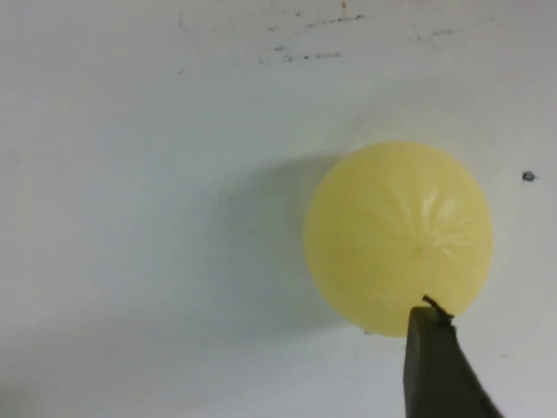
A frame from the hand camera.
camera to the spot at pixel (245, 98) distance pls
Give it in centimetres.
Close to 16.6 centimetres.

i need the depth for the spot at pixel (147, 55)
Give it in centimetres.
Roughly 16.5 centimetres.

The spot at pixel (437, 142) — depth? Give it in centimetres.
About 16.7 centimetres from the camera.

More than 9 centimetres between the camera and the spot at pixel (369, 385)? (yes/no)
yes

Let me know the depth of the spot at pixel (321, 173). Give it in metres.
Close to 0.169 metres.

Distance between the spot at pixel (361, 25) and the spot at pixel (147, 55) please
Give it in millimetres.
The distance is about 67 millimetres.

